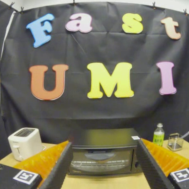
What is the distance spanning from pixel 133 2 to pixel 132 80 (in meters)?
0.90

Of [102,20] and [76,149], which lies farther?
[102,20]

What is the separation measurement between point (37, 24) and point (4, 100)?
2.718 ft

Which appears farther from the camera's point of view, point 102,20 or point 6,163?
point 102,20

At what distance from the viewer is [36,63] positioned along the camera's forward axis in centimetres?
99.6

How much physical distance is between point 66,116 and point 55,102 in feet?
0.47

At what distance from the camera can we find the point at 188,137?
37.90 inches

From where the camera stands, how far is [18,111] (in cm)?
97.8

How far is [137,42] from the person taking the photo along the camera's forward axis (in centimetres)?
98.0

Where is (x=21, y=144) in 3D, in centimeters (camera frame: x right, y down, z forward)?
(-38.1, 30.0, 57.1)

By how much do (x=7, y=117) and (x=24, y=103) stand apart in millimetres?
256

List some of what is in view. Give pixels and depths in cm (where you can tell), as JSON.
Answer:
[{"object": "small green bottle", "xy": [158, 134], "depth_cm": 66.0}, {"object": "glass cup", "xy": [174, 141]}, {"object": "white pop-up toaster", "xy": [25, 143], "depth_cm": 57.5}, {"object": "black toaster oven", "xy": [103, 152], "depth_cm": 48.4}]

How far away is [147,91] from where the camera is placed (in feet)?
3.24

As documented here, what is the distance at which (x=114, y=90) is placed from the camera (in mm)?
1003

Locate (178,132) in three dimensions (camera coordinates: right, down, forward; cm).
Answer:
(72.9, 40.1, 97.3)

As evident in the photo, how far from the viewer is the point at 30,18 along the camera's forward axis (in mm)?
987

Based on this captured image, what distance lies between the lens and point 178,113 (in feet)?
3.22
